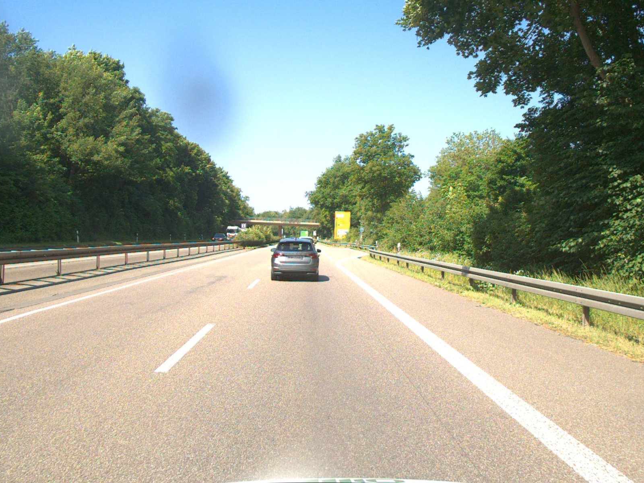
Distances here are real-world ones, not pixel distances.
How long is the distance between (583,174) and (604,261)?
1.92 meters

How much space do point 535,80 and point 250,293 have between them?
967cm

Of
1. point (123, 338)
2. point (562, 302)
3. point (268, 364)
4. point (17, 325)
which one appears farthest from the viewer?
point (562, 302)

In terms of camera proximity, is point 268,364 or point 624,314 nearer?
point 268,364

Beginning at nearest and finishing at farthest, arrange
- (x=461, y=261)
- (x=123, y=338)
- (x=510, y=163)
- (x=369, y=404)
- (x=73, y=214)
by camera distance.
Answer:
(x=369, y=404), (x=123, y=338), (x=461, y=261), (x=510, y=163), (x=73, y=214)

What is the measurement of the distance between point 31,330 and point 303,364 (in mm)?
5115

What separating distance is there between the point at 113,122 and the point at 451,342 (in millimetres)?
66401

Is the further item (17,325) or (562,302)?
(562,302)

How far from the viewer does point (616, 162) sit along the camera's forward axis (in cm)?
1411

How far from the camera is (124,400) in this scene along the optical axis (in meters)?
6.17

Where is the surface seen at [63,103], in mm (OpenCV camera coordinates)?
(-27559, -14019, 69095)

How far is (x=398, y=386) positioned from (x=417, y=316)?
6.34 metres

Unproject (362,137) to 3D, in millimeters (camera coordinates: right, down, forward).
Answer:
(4412, -10796, 70968)

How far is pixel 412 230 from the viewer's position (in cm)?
3969

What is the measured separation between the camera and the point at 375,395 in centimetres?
656

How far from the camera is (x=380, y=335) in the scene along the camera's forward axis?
34.4ft

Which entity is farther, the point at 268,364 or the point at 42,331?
the point at 42,331

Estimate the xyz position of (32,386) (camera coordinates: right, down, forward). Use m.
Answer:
(-2.94, 1.40, 6.59)

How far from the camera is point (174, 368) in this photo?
7.67m

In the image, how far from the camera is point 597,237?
14.9m

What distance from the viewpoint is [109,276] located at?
23.0 metres

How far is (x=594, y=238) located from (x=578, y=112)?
326cm

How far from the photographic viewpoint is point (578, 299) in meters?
11.6
